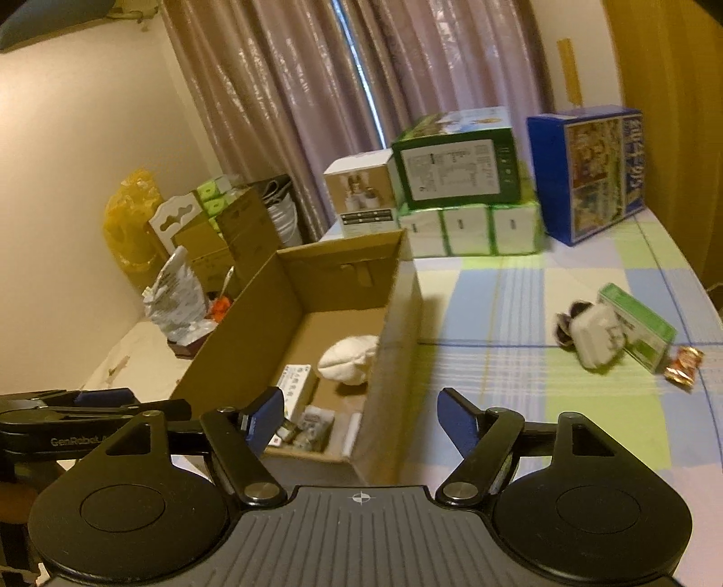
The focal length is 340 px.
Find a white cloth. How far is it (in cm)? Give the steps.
Pixel: (347, 361)
Opposite edges: (340, 382), (353, 336)
Size in pixels = sqrt((353 - 340)**2 + (382 - 336)**2) = 48 px
Physical size ~ 6.0 cm
Distance from the camera = focal length * physical size / size in pixels = 340 * 6.0 / 48 = 42.5 cm
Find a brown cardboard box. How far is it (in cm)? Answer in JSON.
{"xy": [312, 296], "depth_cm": 56.6}
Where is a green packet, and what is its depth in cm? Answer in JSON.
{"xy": [649, 335], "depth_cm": 27.9}
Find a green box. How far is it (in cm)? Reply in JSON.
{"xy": [455, 157], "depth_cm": 48.7}
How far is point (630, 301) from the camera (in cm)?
31.3
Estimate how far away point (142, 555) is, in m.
0.034
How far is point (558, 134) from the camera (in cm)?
41.3
